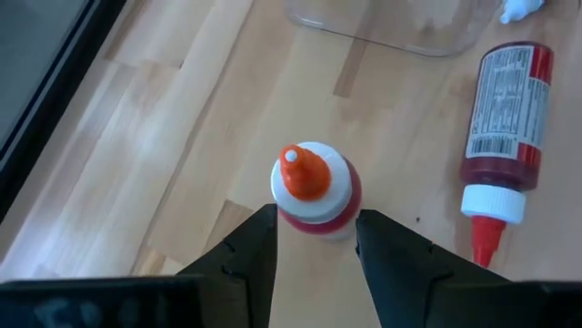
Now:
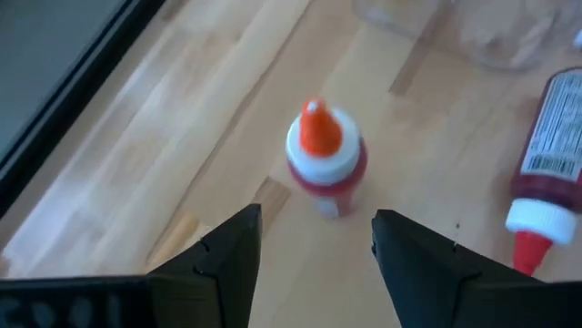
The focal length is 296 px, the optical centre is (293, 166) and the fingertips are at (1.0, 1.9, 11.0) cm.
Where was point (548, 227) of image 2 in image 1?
[500, 209]
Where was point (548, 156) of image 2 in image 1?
[487, 137]
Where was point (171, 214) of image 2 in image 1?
[137, 252]
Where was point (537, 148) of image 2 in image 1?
[477, 130]
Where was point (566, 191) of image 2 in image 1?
[510, 170]
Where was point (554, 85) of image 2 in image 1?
[485, 65]
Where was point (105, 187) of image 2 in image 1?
[70, 231]
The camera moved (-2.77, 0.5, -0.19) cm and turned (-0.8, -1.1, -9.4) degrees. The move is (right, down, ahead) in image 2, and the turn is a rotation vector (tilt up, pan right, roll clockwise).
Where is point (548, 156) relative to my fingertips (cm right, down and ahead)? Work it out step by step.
Same point in image 1: (487, 137)
Lens distortion: small
Without the rotation = (487, 137) rotated by (0.8, 1.1, 9.4) degrees = (498, 165)
Disparity in x = 498 - 548 = -50 px
Pixels from centre = 498 - 293 = 205 px
Depth = (focal length × move right - pixels from centre × move ahead) / disparity = (296 × (-2.77) - 205 × (-0.19)) / (-50) = (-819.92 - (-38.95)) / (-50) = -780.97 / (-50) = 15.6 cm
Right of the camera ≈ 13.7 cm
Down from the camera ≈ -0.6 cm
Offset = (right, down, depth) - fingertips = (13.7, -0.6, 15.6) - (1.0, 1.9, 11.0) = (12.7, -2.5, 4.6) cm
Between the fingers? no
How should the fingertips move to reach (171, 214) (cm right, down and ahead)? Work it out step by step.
Same point in image 1: (137, 252)
Lens distortion: small
Without the rotation = (137, 252) rotated by (0.8, 1.1, 9.4) degrees = (133, 221)
Disparity in x = 133 - 171 = -38 px
Pixels from centre = 133 - 293 = -160 px
Depth = (focal length × move right - pixels from centre × move ahead) / disparity = (296 × (-2.77) - (-160) × (-0.19)) / (-38) = (-819.92 - 30.4) / (-38) = -850.32 / (-38) = 22.4 cm
Right of the camera = (x - centre x) × depth / focal length = (171 - 293) × 22.4 / 296 = -9.2 cm
Down from the camera = (y - centre y) × depth / focal length = (214 - 166) × 22.4 / 296 = 3.6 cm
Offset = (right, down, depth) - fingertips = (-9.2, 3.6, 22.4) - (1.0, 1.9, 11.0) = (-10.2, 1.7, 11.4) cm
Between the fingers? no
